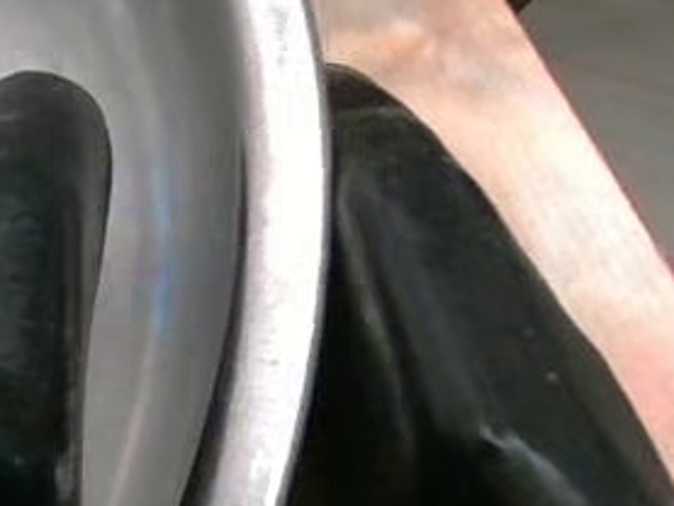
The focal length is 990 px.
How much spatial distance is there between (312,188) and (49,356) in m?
0.024

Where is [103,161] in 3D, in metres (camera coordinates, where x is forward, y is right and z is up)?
(0.083, -0.020, 0.008)

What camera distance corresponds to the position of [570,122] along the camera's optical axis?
0.108m

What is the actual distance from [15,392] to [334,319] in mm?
23

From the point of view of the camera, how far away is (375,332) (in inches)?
2.53

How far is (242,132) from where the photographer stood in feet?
0.267

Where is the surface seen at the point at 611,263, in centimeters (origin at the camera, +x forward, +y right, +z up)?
(9.8, 2.5, -0.1)

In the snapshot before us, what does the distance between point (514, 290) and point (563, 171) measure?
4.0cm

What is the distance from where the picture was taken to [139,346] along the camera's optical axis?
0.333ft

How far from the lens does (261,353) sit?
6.7 cm

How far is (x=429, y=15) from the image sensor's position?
0.120 m

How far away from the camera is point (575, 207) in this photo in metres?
0.101

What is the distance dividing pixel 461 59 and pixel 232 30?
3.6cm

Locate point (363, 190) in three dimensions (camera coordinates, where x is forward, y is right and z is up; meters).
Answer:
(0.072, 0.002, 0.005)

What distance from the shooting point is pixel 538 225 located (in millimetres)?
101

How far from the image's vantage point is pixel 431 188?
7.3 centimetres
